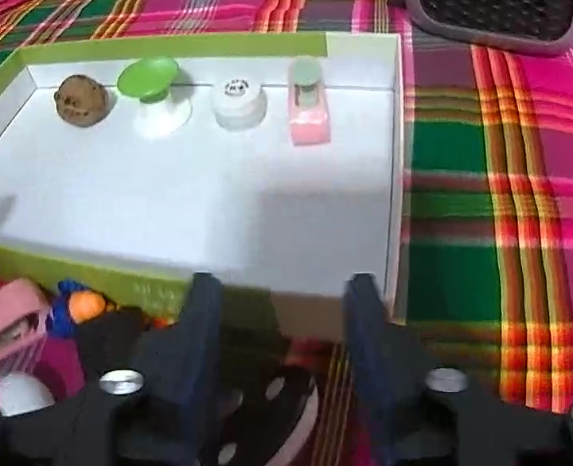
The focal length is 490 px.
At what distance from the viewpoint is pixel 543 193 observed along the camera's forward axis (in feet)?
0.655

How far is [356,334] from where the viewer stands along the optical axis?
10.0cm

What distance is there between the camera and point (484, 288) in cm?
17.8

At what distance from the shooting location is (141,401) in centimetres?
7.7

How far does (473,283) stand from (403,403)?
116 mm

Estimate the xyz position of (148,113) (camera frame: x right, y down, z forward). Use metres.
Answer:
(-0.072, -0.061, 0.243)

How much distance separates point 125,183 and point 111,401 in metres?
0.173

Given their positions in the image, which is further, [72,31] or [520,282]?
[72,31]

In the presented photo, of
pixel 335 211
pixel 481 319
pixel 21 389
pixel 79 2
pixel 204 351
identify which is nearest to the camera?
pixel 204 351

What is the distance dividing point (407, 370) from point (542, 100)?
211 mm

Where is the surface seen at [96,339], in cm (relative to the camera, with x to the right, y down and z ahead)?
(-6.6, 3.9, 16.1)

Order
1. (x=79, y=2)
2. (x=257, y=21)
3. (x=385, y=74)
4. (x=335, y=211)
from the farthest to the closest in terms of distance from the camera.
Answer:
1. (x=79, y=2)
2. (x=257, y=21)
3. (x=385, y=74)
4. (x=335, y=211)

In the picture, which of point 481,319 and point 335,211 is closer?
point 481,319

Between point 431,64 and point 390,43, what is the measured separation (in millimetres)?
51

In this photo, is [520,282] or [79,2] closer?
[520,282]

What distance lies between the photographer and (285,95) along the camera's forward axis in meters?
0.256

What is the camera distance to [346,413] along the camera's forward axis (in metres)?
0.158

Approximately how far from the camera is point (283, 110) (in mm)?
249

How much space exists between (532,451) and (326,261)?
0.431 feet

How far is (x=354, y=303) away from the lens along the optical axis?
10.8 cm

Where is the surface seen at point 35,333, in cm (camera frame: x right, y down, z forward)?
(-10.3, 4.5, 18.2)

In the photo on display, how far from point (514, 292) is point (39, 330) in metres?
0.190

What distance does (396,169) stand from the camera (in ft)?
0.676
